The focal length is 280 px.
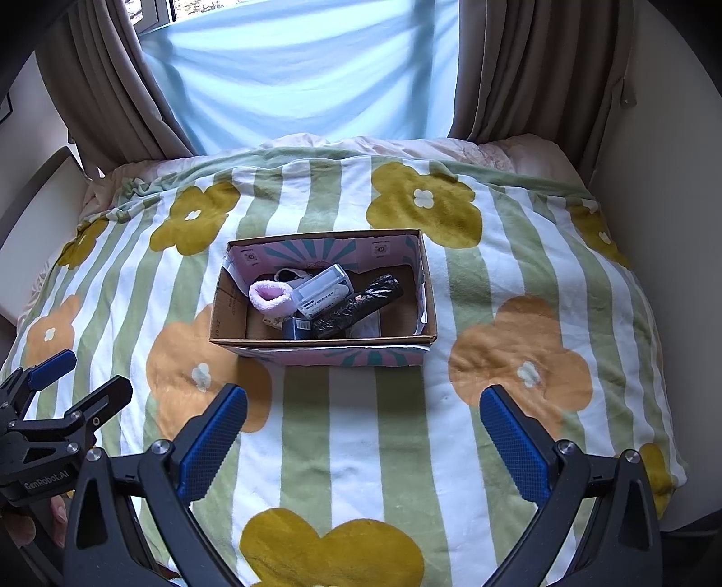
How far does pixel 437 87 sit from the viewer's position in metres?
0.712

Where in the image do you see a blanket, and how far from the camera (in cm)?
(519,289), 42.5 cm

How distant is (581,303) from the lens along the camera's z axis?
397 millimetres

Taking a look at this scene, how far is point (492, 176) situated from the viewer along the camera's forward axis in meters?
0.601

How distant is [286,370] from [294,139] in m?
0.618

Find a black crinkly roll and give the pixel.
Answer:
(361, 305)

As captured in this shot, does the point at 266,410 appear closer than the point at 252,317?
Yes

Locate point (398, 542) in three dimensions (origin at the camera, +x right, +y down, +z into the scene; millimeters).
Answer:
(48, 299, 258)

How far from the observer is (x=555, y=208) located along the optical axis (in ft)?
1.869

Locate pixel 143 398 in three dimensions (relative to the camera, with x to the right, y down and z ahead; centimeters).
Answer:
(-40.4, 16.6, 37.4)

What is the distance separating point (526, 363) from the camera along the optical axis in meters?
0.397

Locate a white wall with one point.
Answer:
(654, 190)

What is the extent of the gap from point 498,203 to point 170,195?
2.943 feet

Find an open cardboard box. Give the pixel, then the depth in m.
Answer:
[228,312], 0.408 m

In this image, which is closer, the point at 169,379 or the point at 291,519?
the point at 291,519

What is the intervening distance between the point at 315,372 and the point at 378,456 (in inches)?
6.33

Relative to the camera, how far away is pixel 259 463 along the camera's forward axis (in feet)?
1.123

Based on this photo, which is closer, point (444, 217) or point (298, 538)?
point (298, 538)

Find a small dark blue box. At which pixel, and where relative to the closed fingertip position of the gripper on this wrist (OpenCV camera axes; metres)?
[296,328], offset (-0.099, -0.007, 0.277)

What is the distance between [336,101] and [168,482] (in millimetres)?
1083

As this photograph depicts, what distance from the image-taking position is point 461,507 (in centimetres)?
28.5

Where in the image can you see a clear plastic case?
(323, 291)

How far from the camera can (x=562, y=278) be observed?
405 millimetres
